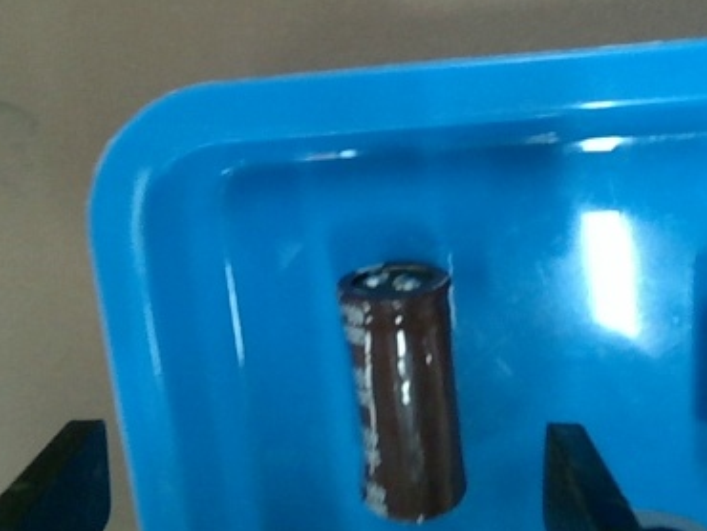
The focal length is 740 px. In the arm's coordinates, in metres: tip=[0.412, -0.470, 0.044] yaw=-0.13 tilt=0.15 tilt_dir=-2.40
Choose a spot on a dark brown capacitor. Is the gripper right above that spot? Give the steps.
Dark brown capacitor: pixel (404, 388)
Spot straight below the gripper: (353, 366)
Error right in the image: about 0.016 m
Error up in the image: about 0.008 m (measured parallel to the ground, though from here the point appears below the landing spot)
Image right, in the arm's axes = (cos(yaw), sin(yaw)) = (cos(-0.13), sin(-0.13)) = (0.992, -0.130)
Image up, in the arm's axes = (-sin(yaw), cos(yaw)) = (0.130, 0.992)
Move = error right * image right + error up * image up = 0.016 * (0.992, -0.130) + 0.008 * (0.130, 0.992) = (0.017, 0.006) m
Goal = tip + move = (0.412, -0.470) + (0.017, 0.006) = (0.429, -0.464) m
Distance to move = sqrt(0.017^2 + 0.006^2) = 0.018 m
Lined up (within 0.02 m)? 0.018 < 0.02, so yes
